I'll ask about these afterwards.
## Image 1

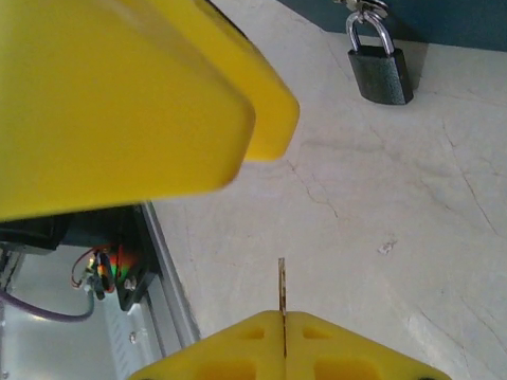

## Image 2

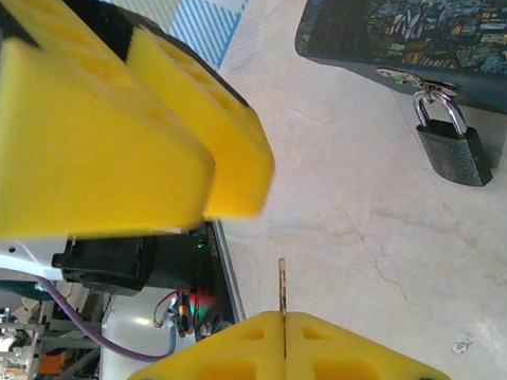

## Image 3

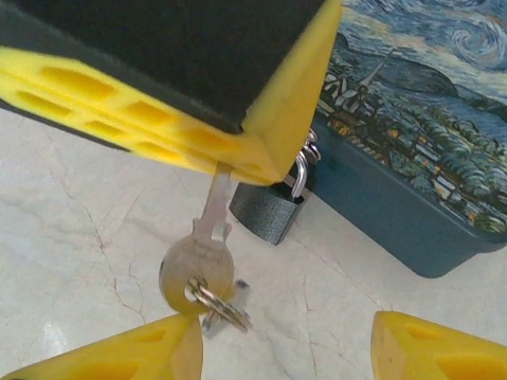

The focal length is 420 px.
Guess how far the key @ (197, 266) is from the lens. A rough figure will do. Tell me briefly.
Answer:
Maybe 9 cm.
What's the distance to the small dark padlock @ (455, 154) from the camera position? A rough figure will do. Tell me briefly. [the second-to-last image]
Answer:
Approximately 18 cm.
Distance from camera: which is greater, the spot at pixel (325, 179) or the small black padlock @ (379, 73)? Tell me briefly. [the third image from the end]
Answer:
Looks like the spot at pixel (325, 179).
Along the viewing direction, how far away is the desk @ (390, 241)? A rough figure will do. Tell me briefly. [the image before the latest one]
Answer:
Around 24 cm.
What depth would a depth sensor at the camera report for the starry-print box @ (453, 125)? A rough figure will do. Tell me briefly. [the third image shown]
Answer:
The starry-print box @ (453, 125) sits about 14 cm away.
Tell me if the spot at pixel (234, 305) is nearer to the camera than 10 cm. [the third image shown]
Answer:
No.
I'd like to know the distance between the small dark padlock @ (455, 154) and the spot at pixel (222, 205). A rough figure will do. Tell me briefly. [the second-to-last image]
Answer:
13 cm
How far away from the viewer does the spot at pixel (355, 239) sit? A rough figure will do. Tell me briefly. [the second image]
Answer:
About 26 cm.
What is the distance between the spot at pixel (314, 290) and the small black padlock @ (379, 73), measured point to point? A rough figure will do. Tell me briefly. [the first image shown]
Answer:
It's about 13 cm.
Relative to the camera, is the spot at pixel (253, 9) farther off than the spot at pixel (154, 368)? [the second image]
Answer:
Yes.
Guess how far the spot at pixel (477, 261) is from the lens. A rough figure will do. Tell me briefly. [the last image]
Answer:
Estimated at 20 cm.
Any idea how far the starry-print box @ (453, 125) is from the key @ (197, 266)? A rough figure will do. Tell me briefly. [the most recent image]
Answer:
It's about 11 cm.
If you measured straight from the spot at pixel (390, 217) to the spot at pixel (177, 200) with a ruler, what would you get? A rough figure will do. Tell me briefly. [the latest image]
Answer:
Roughly 11 cm in a straight line.
